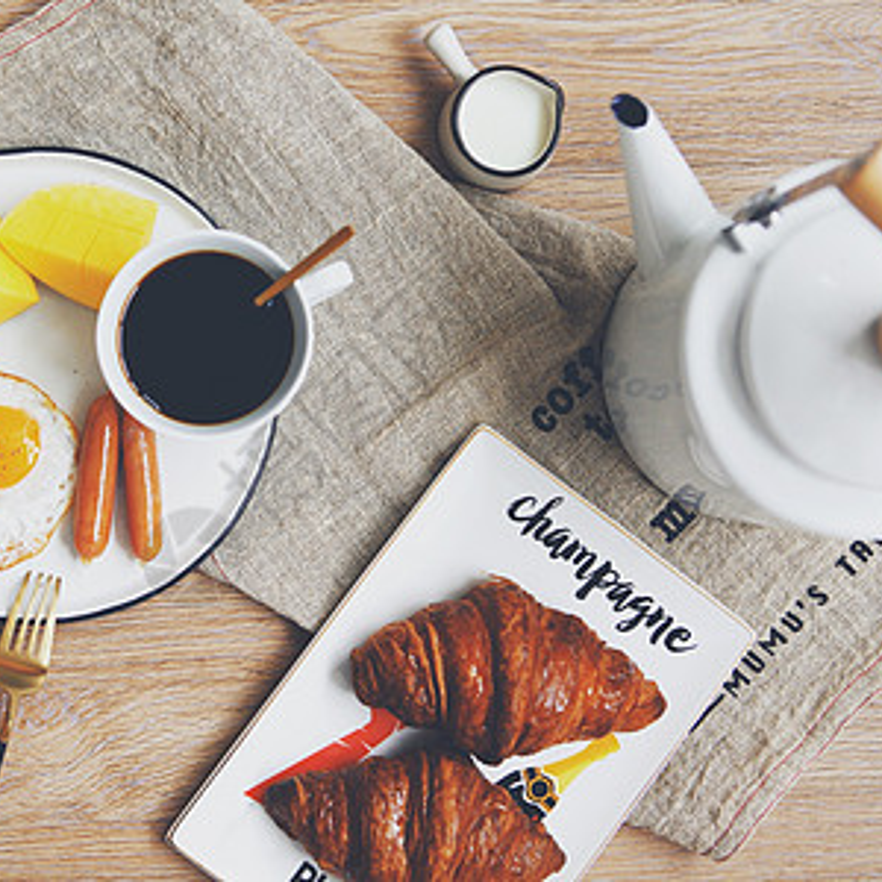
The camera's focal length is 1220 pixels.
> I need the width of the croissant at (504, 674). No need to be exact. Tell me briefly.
It's about 9 centimetres across.
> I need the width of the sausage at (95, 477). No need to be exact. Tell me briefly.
It's about 2 centimetres across.
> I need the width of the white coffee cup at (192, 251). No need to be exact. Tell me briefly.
It's about 10 centimetres across.
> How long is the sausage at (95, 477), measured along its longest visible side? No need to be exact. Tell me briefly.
I make the sausage at (95, 477) about 8 centimetres.
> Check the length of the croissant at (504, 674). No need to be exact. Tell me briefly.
I'd guess 16 centimetres.
